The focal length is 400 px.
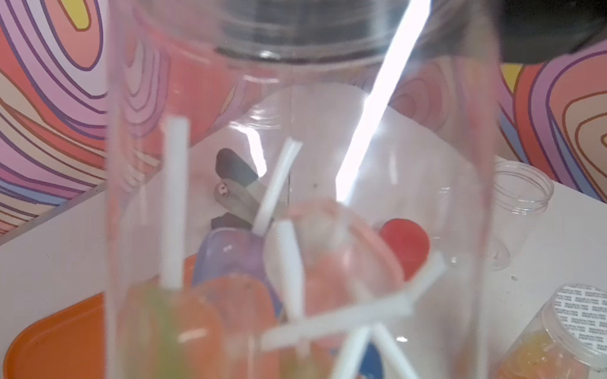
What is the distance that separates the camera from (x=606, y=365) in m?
0.273

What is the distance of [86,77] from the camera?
490 millimetres

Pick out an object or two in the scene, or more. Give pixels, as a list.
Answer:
- tilted jar [295,150]

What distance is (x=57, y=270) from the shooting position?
16.31 inches

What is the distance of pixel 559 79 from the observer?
0.615m

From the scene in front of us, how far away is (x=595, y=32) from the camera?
9.5 centimetres

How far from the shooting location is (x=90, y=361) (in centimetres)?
33.8

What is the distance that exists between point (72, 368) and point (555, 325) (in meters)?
0.390

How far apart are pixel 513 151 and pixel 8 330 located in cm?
74.0

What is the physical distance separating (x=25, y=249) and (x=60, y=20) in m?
0.251

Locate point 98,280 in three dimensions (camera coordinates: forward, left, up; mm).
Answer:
(409, 225, -94)

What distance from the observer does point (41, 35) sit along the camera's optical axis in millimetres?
434

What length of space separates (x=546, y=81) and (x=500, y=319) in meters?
0.366

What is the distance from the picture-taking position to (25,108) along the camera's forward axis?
444 mm

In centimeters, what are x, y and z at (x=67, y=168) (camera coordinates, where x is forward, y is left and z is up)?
(50.9, 31.8, 2.7)
